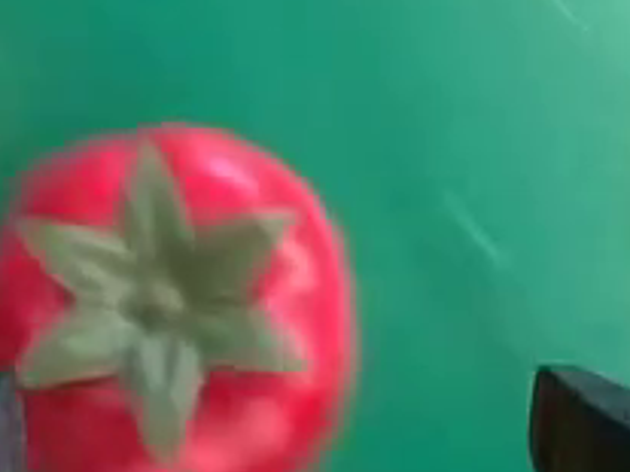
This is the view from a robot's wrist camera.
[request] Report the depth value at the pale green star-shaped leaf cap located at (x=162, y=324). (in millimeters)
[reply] The pale green star-shaped leaf cap located at (x=162, y=324) sits about 137mm away.
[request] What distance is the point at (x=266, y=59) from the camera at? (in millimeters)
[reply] About 223mm.
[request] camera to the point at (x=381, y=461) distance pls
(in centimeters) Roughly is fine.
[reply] Somewhere near 24cm.
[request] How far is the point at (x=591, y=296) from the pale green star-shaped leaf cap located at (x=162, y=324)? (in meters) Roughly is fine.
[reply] They're about 0.16m apart.
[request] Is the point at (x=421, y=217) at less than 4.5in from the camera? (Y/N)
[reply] N
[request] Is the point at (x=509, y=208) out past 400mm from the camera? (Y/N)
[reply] N
